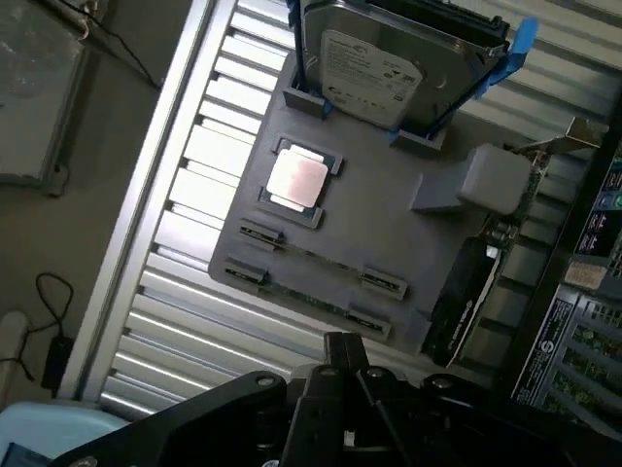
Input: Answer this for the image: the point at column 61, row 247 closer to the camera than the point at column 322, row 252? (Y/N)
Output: N
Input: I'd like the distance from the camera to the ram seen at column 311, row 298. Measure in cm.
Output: Approximately 33 cm
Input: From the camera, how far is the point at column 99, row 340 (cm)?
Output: Approximately 35 cm
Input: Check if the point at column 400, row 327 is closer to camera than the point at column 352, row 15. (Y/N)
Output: N
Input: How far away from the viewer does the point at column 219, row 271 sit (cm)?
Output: Approximately 33 cm
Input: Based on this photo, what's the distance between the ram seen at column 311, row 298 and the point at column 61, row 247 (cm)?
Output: Approximately 118 cm
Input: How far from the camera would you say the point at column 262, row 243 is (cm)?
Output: Approximately 30 cm
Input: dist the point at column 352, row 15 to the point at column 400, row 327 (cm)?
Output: Approximately 24 cm
